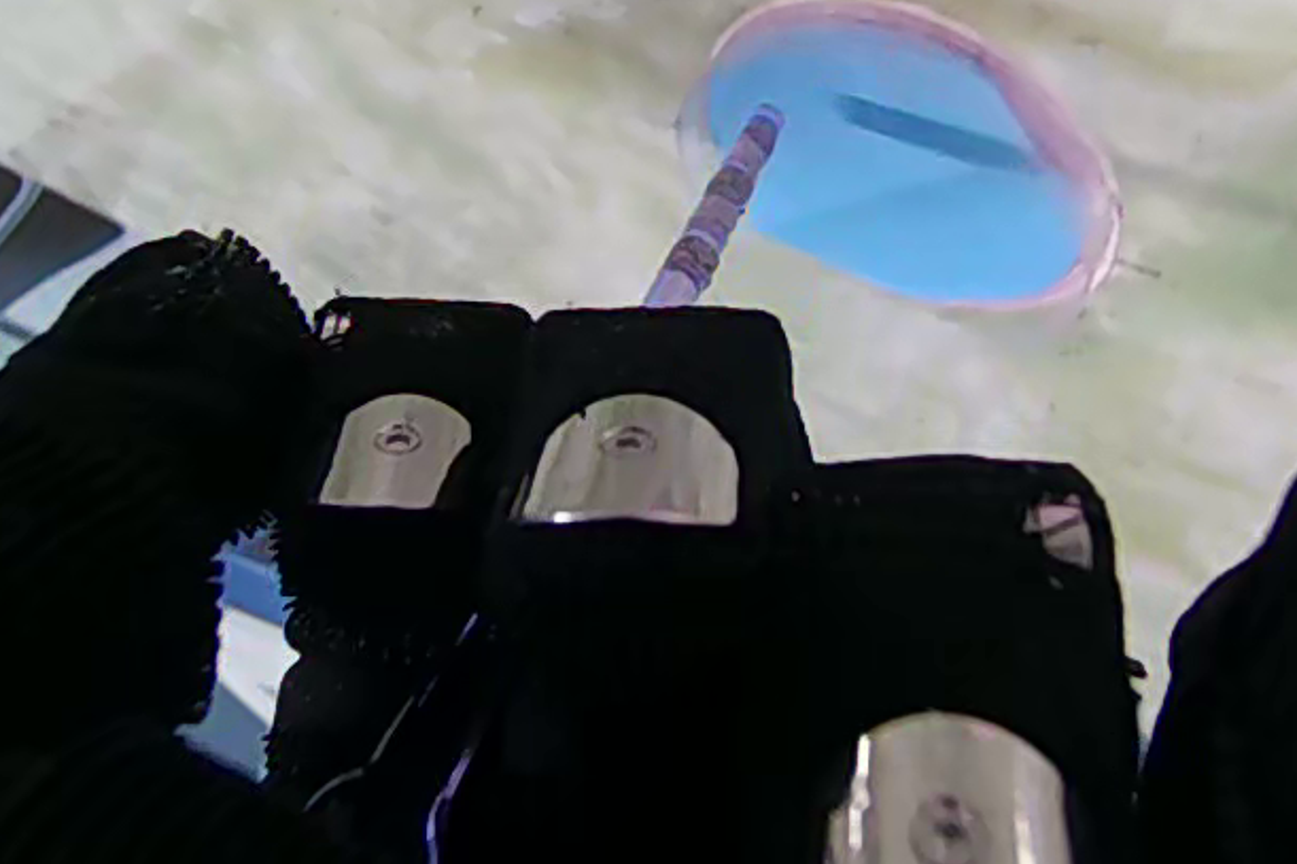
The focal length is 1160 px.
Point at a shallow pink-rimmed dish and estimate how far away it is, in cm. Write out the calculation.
Pixel: (896, 153)
Opposite edges: (712, 56), (1112, 256)
Size in the image = sqrt((1112 - 712)^2 + (256 - 56)^2) = 447 px
True size ≈ 8.8 cm
Distance from the camera = focal length * true size / size in the image = 1160 * 8.8 / 447 = 22.8 cm
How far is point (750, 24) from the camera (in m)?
0.22
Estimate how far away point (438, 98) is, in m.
0.31
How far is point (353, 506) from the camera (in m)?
0.09
